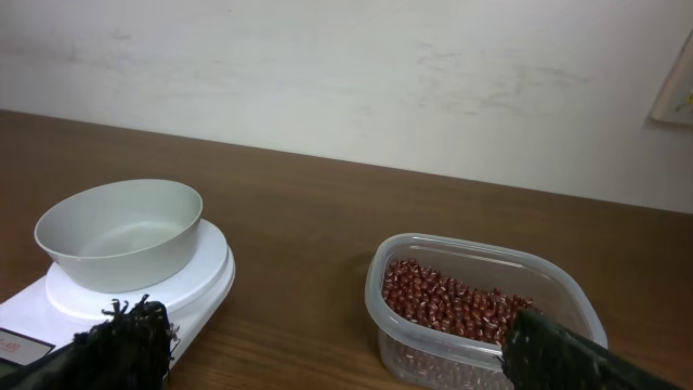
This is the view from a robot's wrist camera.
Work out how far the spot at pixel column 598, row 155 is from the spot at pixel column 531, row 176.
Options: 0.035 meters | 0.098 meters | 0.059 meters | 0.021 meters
0.098 meters
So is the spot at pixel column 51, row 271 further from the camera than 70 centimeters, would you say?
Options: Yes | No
No
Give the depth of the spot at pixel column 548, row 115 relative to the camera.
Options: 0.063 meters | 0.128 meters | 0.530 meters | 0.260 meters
0.530 meters
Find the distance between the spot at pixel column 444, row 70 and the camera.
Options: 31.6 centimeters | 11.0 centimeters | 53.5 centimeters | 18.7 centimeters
53.5 centimeters
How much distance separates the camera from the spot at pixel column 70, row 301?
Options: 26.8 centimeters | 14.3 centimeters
26.8 centimeters
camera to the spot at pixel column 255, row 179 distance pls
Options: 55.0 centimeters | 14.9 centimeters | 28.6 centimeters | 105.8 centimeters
55.0 centimeters
